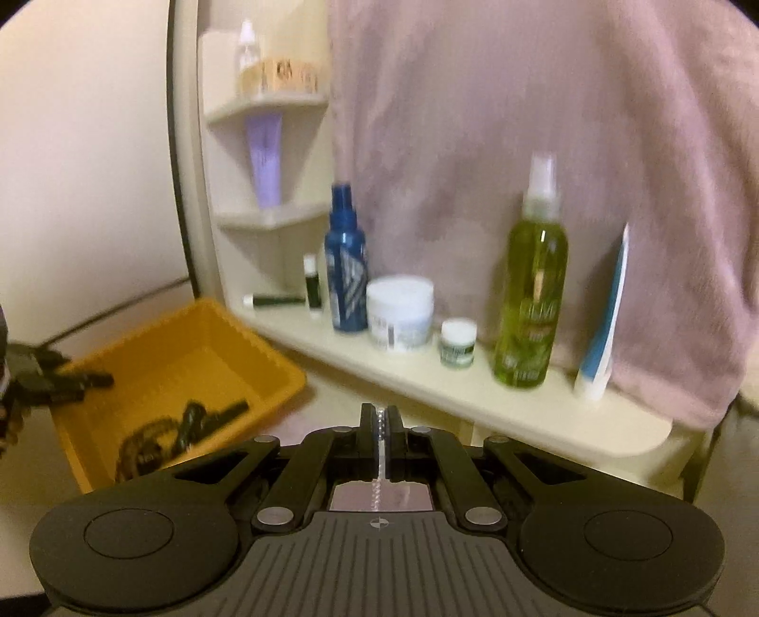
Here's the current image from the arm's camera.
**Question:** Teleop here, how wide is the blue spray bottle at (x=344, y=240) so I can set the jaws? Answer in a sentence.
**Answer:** My estimate is 4.0 cm.

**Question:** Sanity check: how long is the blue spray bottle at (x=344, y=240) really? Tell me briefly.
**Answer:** About 15.5 cm, I think.

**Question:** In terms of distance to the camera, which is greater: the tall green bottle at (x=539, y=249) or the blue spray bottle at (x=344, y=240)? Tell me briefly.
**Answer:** Looks like the blue spray bottle.

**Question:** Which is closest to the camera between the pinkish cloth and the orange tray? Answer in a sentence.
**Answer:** The pinkish cloth is nearer.

